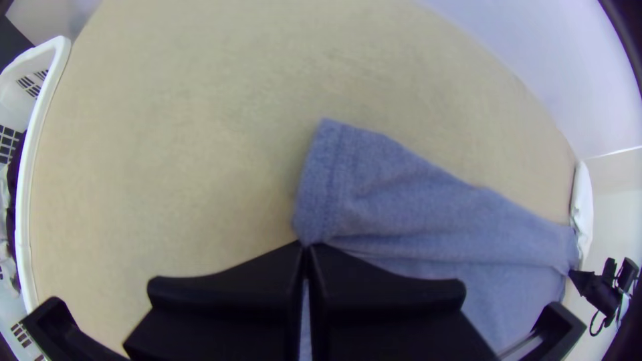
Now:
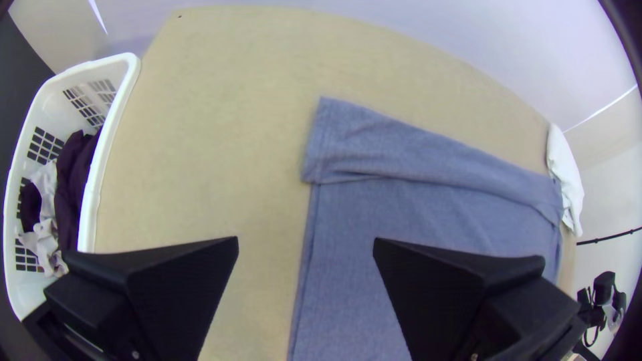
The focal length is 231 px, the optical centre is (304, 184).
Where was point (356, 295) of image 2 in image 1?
out of view
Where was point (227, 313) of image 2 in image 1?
out of view
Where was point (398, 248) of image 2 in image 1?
on the gripper
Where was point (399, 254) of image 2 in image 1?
on the gripper
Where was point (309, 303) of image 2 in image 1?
out of view
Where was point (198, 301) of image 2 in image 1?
on the gripper
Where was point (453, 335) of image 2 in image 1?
on the gripper
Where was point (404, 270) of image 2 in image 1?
on the gripper
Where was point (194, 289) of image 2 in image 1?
on the gripper
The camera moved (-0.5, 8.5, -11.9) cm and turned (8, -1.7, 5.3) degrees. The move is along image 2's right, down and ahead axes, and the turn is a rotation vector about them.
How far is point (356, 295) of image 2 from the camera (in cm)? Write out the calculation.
In image 1: out of view, so can't triangulate
Estimated depth ~ 22.1 cm
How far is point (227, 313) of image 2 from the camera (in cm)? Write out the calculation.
In image 1: out of view, so can't triangulate
Estimated depth ~ 20.1 cm
